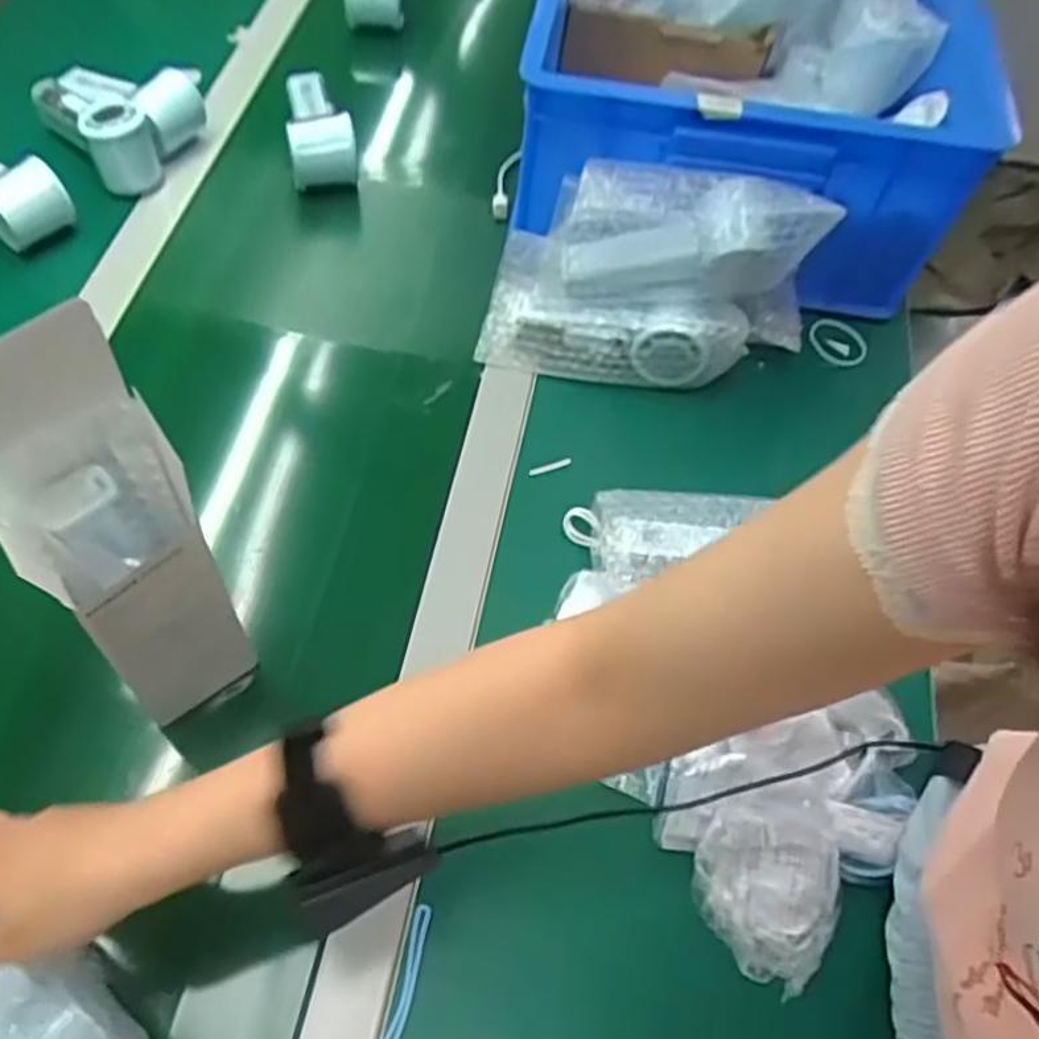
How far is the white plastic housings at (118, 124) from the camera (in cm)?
76.1
